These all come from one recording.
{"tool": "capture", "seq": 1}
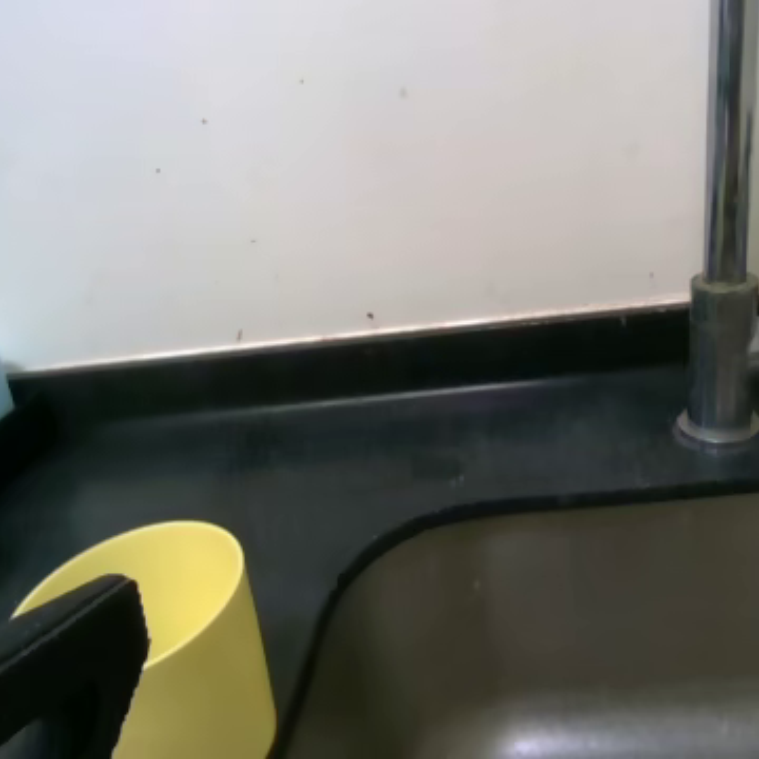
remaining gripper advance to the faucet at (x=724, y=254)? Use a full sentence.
Projected onto the approach axis, the distance from the fingertips to the faucet at (x=724, y=254) comes to 28.3 centimetres.
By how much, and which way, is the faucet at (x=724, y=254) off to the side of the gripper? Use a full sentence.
The side-to-side move that centers the gripper on the faucet at (x=724, y=254) is 11.0 centimetres to the right.
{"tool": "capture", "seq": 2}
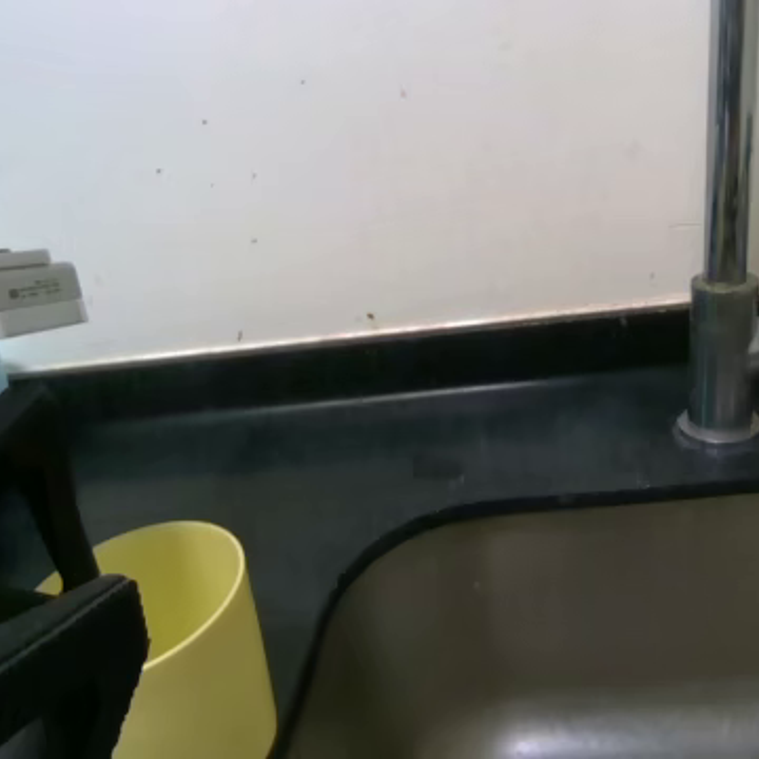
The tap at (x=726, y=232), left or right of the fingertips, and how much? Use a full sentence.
Lining my fingers up with the tap at (x=726, y=232) takes a sideways move of 11.0 centimetres to the right.
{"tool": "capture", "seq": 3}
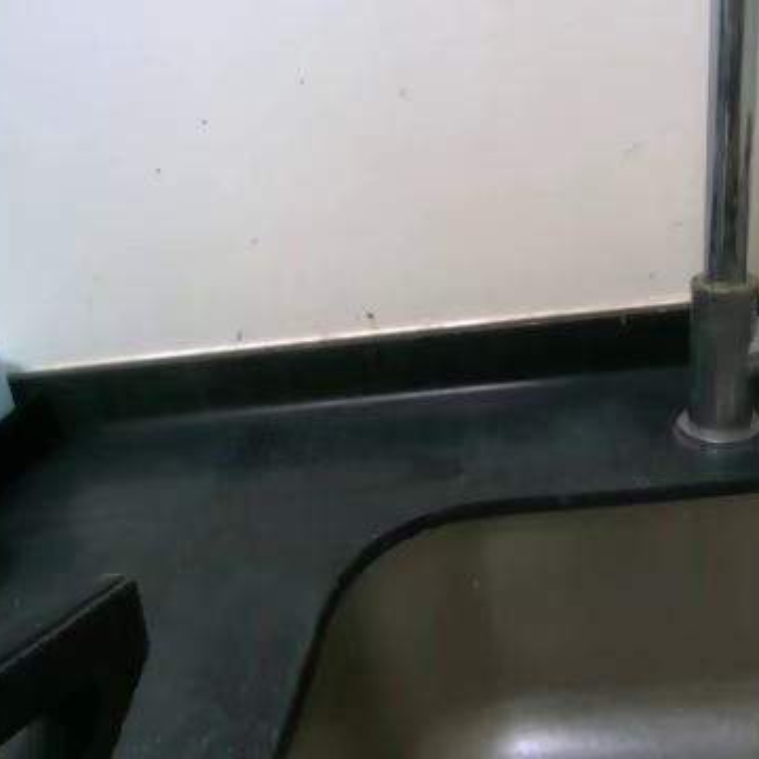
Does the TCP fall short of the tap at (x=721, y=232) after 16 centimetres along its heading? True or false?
True.
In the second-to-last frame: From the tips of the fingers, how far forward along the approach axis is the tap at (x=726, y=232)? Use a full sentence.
In the gripper's forward direction, the gap from the tips to the tap at (x=726, y=232) measures 28.6 centimetres.
